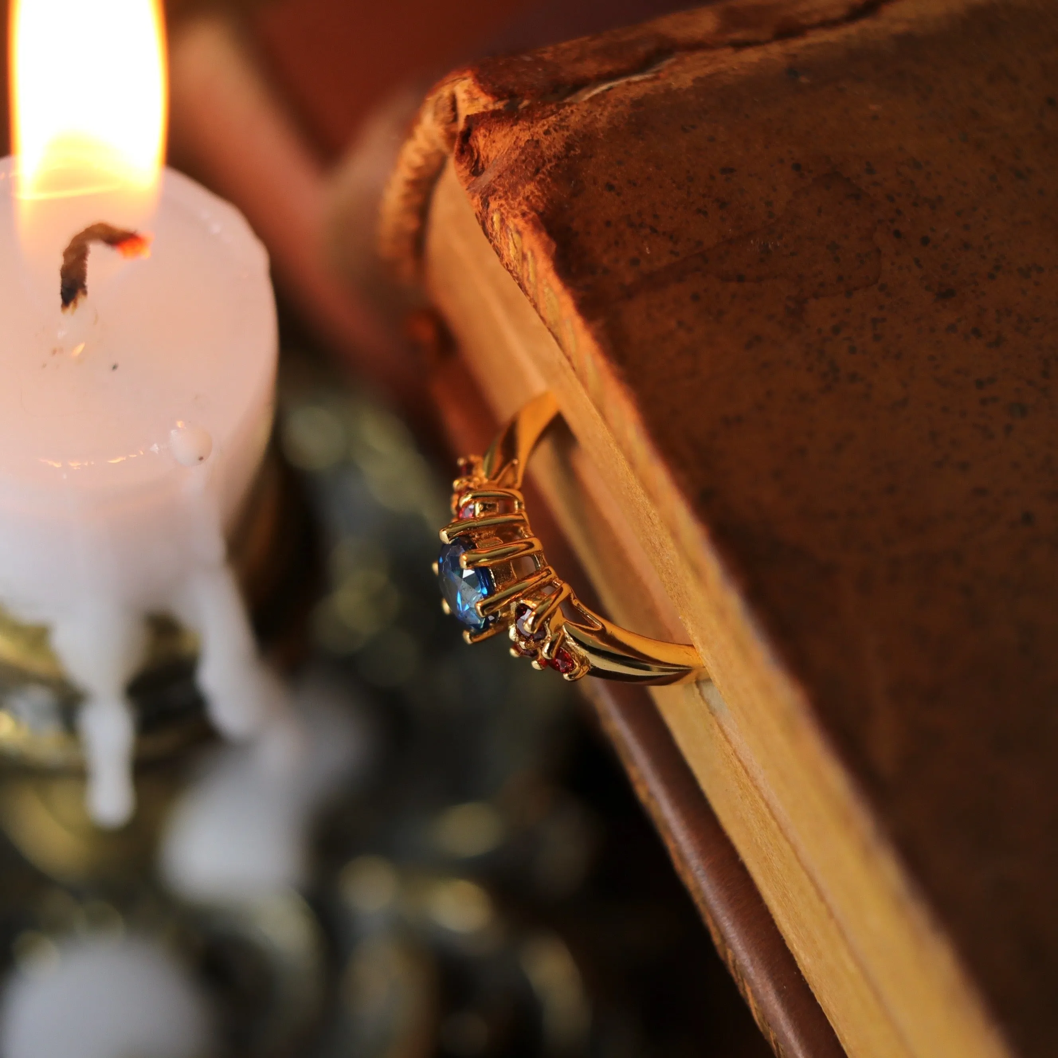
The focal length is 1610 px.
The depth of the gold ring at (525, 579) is 11 centimeters.
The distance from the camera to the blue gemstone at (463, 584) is 11 centimeters.
